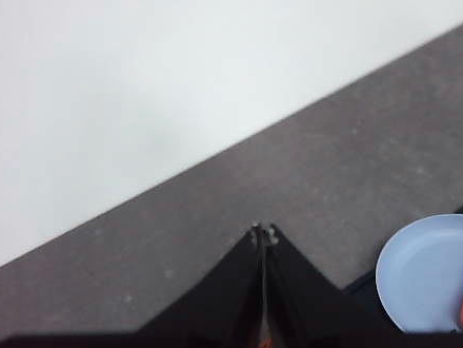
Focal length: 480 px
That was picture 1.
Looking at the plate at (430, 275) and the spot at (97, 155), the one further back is the spot at (97, 155).
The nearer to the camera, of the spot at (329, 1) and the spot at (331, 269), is the spot at (331, 269).
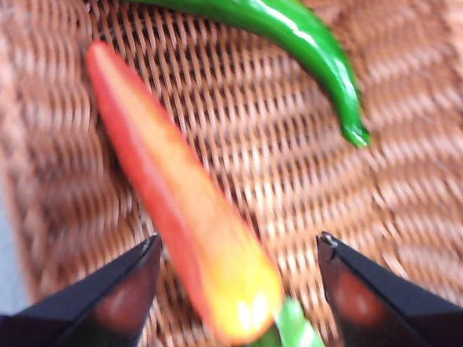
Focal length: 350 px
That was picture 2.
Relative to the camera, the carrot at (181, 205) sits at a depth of 153 millimetres.
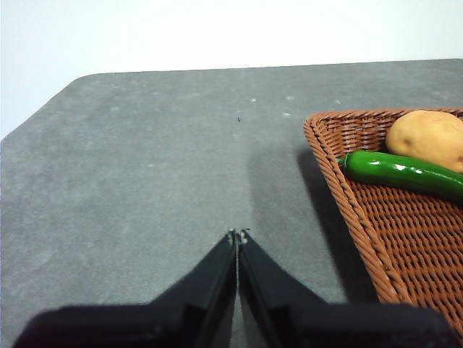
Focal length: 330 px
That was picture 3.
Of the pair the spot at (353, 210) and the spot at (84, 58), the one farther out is the spot at (84, 58).
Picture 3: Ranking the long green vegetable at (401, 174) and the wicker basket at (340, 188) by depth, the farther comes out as the long green vegetable.
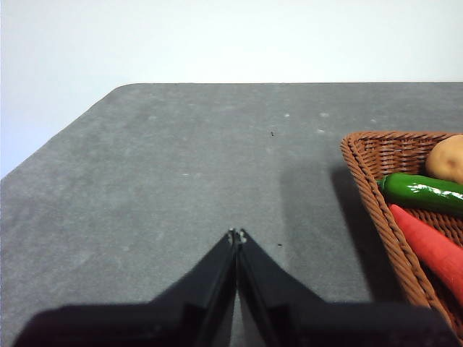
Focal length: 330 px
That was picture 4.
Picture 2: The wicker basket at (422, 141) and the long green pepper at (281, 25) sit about 90 millimetres from each other.
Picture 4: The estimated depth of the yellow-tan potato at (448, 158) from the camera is 322 millimetres.
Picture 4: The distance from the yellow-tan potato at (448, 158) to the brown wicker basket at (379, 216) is 137 millimetres.
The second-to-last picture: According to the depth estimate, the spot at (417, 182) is 315 millimetres from the camera.
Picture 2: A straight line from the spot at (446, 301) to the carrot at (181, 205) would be 107 millimetres long.
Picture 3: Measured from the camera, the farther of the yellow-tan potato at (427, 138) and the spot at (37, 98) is the spot at (37, 98).
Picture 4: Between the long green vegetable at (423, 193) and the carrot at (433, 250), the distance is 85 millimetres.
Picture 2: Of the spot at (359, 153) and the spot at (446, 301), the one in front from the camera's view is the spot at (446, 301).
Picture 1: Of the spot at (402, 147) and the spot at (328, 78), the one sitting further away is the spot at (328, 78).
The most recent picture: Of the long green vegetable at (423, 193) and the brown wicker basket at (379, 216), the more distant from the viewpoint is the long green vegetable.
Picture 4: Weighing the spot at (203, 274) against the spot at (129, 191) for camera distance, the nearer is the spot at (203, 274).
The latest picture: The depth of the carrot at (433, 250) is 245 millimetres.
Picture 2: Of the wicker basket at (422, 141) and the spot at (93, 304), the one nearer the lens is the spot at (93, 304).
